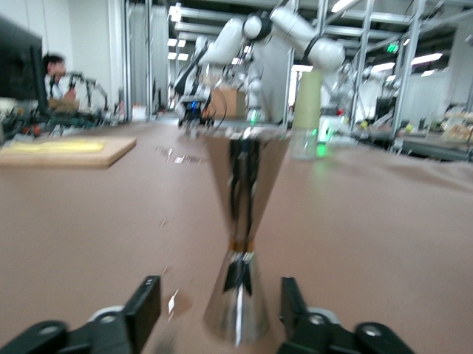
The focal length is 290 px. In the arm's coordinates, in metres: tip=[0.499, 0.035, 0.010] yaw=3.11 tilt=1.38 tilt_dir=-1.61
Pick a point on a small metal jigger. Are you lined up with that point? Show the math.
Small metal jigger: pixel (247, 156)
Going straight down, the gripper lands at: (221, 288)
Gap right in the image ≈ 0.011 m
Gap up in the image ≈ -0.005 m (as if seen from straight overhead; perspective puts the point's pixel above the landing spot)
Image right, in the arm's axes = (cos(yaw), sin(yaw)) = (cos(3.11), sin(3.11)) = (-1.000, 0.032)
Image up, in the arm's axes = (-sin(yaw), cos(yaw)) = (-0.032, -1.000)
Move = gap right × image right + gap up × image up = 0.011 × (-1.000, 0.032) + (-0.005) × (-0.032, -1.000) = (-0.011, 0.005) m
New position = tip + move = (0.499, 0.035) + (-0.011, 0.005) = (0.488, 0.040) m
Length of the move = √((-0.011)² + 0.005²) = 0.012 m
Lined up (within 0.02 m)? 0.012 < 0.02, so yes
